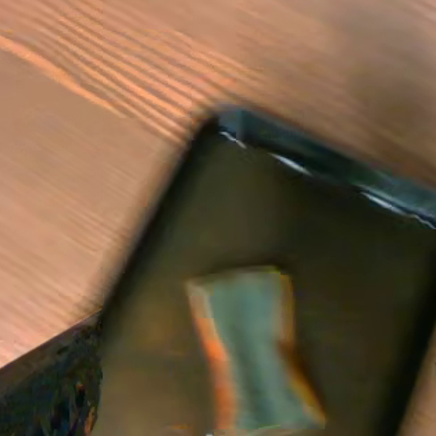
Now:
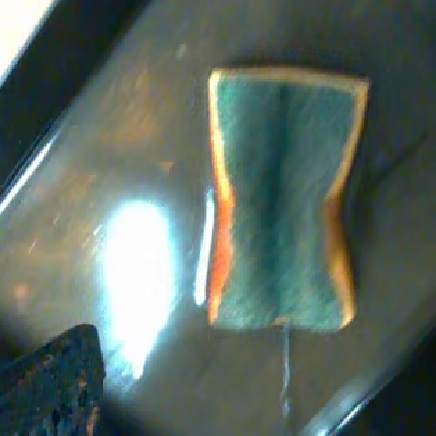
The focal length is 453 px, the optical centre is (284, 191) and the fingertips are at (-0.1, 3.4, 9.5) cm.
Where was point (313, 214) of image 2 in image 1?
[267, 350]
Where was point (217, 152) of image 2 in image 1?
[202, 329]
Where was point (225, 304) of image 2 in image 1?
[233, 429]
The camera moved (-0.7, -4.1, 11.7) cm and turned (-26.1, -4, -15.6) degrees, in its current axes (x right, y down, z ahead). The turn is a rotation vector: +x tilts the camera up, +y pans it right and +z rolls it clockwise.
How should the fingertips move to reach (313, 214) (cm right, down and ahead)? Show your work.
Same point in image 1: (267, 350)
Lens distortion: small
With the camera's turn undone = (267, 350) rotated by (26.1, 4, 15.6) degrees = (286, 134)
Parallax in y = 134 - 214 = -80 px
Pixels from centre = 134 - 191 = -57 px
Depth = (focal length · move down - pixels from centre · move ahead) / parallax = (453 · (-4.1) - (-57) · 11.7) / (-80) = (-1857.3 - (-666.9)) / (-80) = -1190.4 / (-80) = 14.9 cm
Right of the camera = (x - centre x) · depth / focal length = (313 - 284) · 14.9 / 453 = 1.0 cm
Down from the camera = (y - centre y) · depth / focal length = (214 - 191) · 14.9 / 453 = 0.8 cm
Offset = (right, down, depth) - fingertips = (1.0, 0.8, 14.9) - (-0.1, 3.4, 9.5) = (1.1, -2.6, 5.4) cm
Would the fingertips close on that exact spot? no
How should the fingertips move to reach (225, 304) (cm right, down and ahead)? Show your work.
Same point in image 1: (233, 429)
Lens distortion: small
With the camera's turn undone = (233, 429) rotated by (26.1, 4, 15.6) degrees = (240, 190)
Parallax in y = 190 - 304 = -114 px
Pixels from centre = 190 - 191 = -1 px
Depth = (focal length · move down - pixels from centre · move ahead) / parallax = (453 · (-4.1) - (-1) · 11.7) / (-114) = (-1857.3 - (-11.7)) / (-114) = -1845.6 / (-114) = 16.2 cm
Right of the camera = (x - centre x) · depth / focal length = (225 - 284) · 16.2 / 453 = -2.1 cm
Down from the camera = (y - centre y) · depth / focal length = (304 - 191) · 16.2 / 453 = 4.0 cm
Offset = (right, down, depth) - fingertips = (-2.1, 4.0, 16.2) - (-0.1, 3.4, 9.5) = (-2.0, 0.6, 6.7) cm
Would the fingertips close on that exact spot? no
